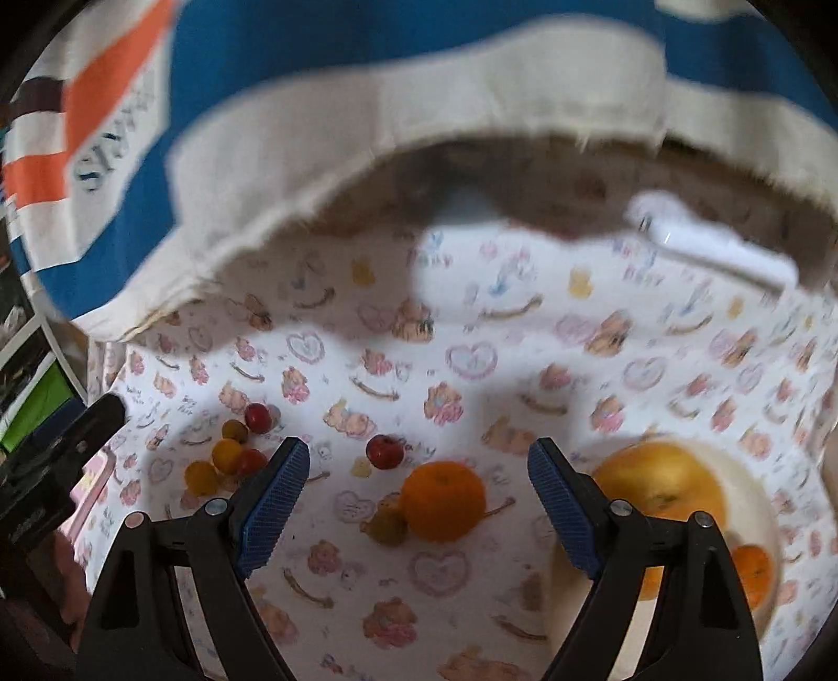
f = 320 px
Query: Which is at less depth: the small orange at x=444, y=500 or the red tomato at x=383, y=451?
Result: The small orange, it seems.
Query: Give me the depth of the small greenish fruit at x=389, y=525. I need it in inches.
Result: It's about 7.2 inches away.
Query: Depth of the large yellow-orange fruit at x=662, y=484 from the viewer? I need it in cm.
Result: Close to 10.7 centimeters.
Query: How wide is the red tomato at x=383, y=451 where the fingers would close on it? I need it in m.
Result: Best guess: 0.028 meters.
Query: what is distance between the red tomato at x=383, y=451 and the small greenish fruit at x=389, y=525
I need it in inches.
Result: Straight line: 2.0 inches.
